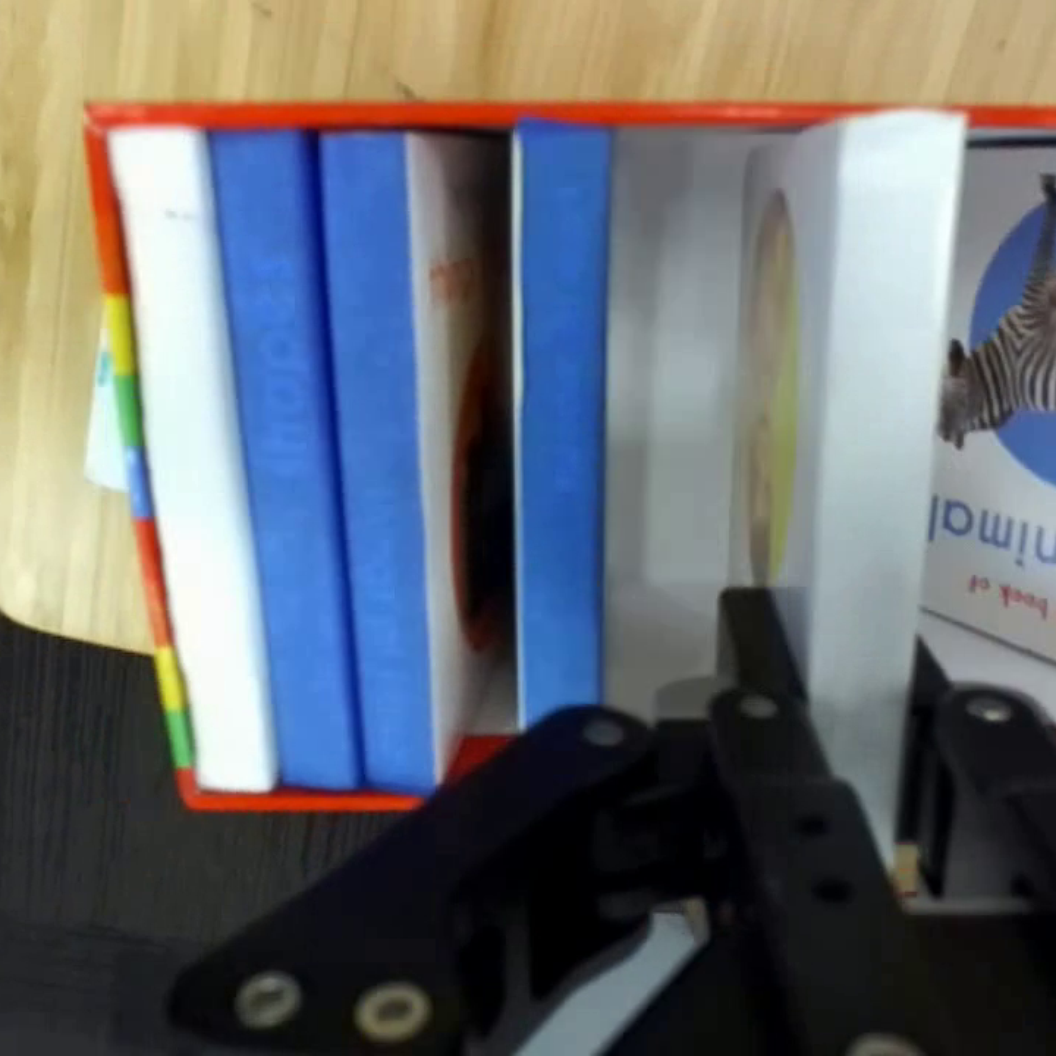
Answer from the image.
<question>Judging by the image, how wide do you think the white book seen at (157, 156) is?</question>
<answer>approximately 1.3 centimeters</answer>
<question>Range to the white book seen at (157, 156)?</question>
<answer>approximately 13.8 centimeters</answer>
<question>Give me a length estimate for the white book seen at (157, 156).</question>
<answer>approximately 9.6 centimeters</answer>
